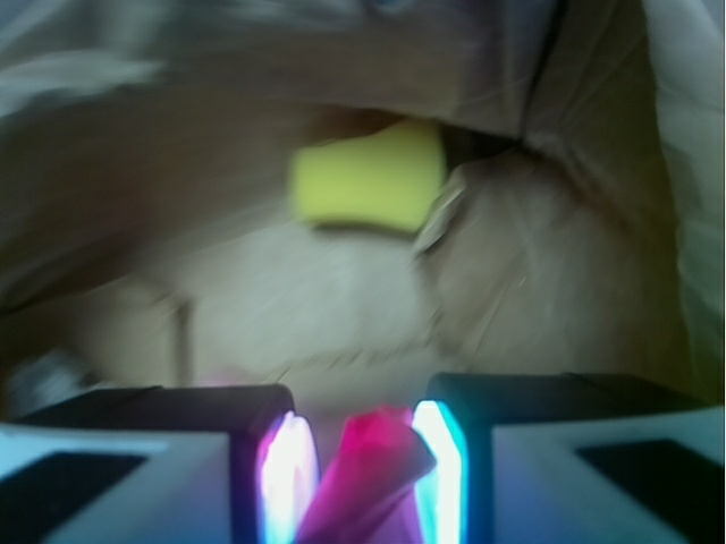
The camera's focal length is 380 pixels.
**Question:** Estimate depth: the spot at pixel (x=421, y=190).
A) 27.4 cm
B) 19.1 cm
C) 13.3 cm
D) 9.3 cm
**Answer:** C

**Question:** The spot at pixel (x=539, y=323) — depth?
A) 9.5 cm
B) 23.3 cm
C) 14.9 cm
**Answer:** C

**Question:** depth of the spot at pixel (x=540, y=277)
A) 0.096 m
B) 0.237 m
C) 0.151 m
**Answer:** C

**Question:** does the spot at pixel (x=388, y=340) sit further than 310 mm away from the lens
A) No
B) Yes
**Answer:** A

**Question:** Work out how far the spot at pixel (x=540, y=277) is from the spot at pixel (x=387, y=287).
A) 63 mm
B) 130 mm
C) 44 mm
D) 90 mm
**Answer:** A

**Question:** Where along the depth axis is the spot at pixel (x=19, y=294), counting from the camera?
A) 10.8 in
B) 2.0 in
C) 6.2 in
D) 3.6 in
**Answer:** C

